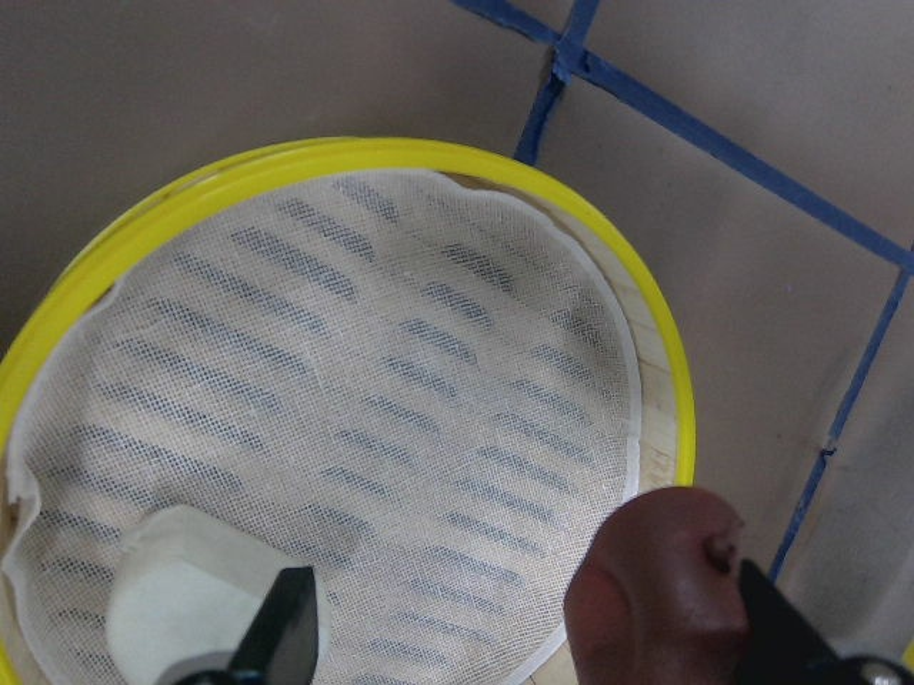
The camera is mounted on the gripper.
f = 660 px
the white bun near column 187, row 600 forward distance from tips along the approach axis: 0.042 meters
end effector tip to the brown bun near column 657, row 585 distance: 0.035 meters
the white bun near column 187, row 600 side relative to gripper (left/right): left
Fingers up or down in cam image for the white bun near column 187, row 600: down
